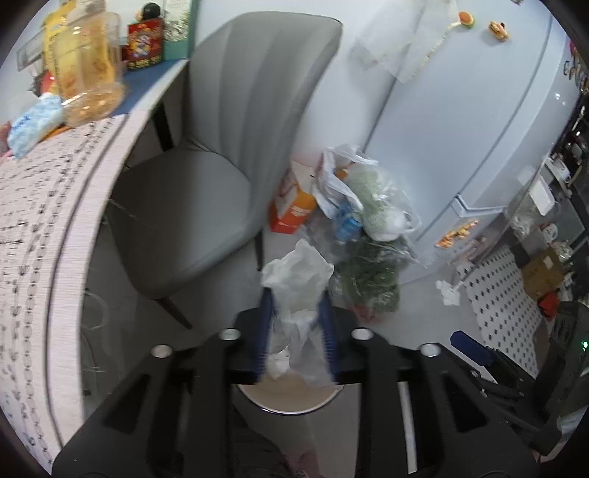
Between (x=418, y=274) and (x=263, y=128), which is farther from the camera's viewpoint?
(x=418, y=274)

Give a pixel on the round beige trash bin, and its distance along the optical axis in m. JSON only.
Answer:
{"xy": [291, 399], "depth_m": 0.413}

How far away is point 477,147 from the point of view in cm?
44.2

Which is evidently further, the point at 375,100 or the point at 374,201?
the point at 375,100

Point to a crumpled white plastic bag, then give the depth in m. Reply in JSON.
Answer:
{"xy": [299, 279], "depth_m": 0.124}

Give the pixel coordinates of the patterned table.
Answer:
(33, 235)

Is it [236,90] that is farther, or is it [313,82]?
[236,90]

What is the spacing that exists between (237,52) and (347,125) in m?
0.562

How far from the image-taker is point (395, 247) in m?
0.704

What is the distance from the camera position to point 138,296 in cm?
75.1

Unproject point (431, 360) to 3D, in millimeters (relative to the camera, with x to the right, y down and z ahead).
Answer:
(46, 41, 57)

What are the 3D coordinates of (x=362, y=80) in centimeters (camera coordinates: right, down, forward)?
(26.1, -59.0, 68.4)

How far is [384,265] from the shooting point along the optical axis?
0.722 meters

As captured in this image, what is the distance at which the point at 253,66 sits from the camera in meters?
0.443

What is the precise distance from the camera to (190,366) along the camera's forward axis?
6.2cm

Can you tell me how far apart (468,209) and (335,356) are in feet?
2.268

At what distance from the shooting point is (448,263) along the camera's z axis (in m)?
1.114

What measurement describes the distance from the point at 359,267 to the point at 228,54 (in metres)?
0.808

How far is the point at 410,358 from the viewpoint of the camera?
6.5 centimetres

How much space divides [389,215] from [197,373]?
722 millimetres
